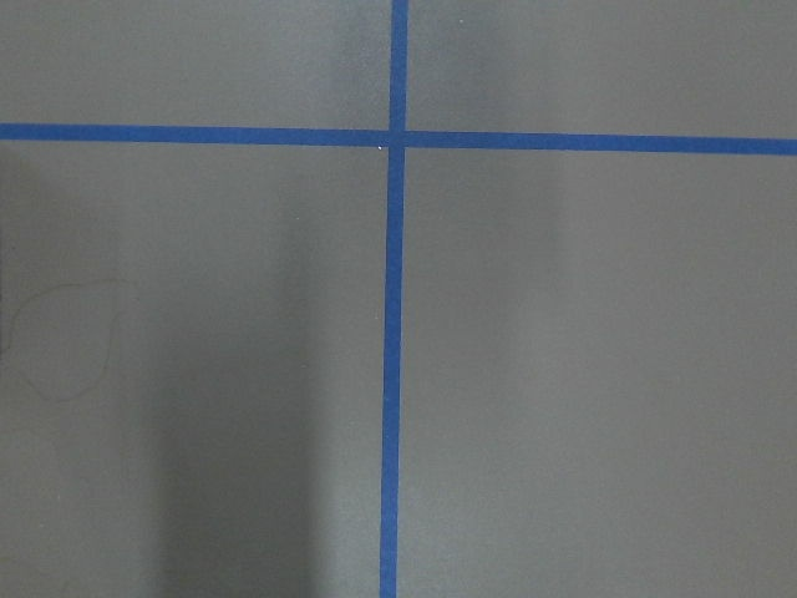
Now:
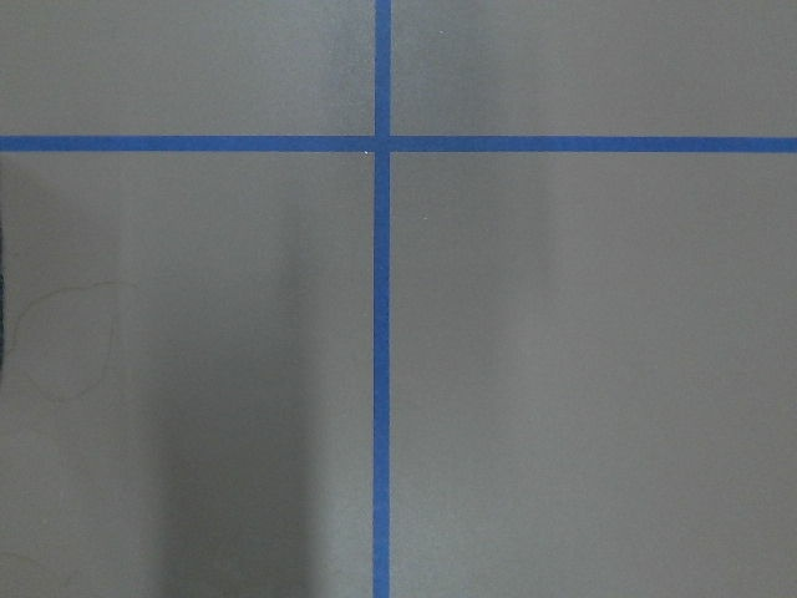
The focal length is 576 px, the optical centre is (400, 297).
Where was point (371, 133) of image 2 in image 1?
[386, 128]
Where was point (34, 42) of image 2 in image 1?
[32, 25]
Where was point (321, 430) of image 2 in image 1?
[328, 437]
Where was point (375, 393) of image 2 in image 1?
[385, 399]
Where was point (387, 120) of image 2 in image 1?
[403, 114]
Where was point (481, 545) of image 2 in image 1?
[491, 558]
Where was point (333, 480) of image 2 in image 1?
[339, 488]
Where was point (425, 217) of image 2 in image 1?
[440, 217]
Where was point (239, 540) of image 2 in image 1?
[242, 548]
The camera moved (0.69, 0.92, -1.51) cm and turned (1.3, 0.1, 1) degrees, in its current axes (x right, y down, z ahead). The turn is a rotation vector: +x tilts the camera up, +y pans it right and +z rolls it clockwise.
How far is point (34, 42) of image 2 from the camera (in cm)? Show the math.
Same point in image 1: (32, 25)
Lens distortion: small
Corrected for the turn = (32, 25) rotated by (-1.3, -0.1, -1) degrees = (30, 47)
Shift in y = 47 − 42 = 5 px, too small to triangulate
Estimated depth ≈ 36.5 cm
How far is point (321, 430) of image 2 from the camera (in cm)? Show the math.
Same point in image 1: (328, 437)
Lens distortion: small
Corrected for the turn = (328, 437) rotated by (-1.3, -0.1, -1) degrees = (329, 452)
Shift in y = 452 − 430 = 22 px
Pixels from centre = 452 − 297 = 155 px
Depth = (focal length × move down − pixels from centre × move ahead) ÷ shift = (576 × 0.92 − 155 × (-1.51)) ÷ 22 = (529.92 − (-234.05)) ÷ 22 = 763.97 ÷ 22 = 34.7 cm
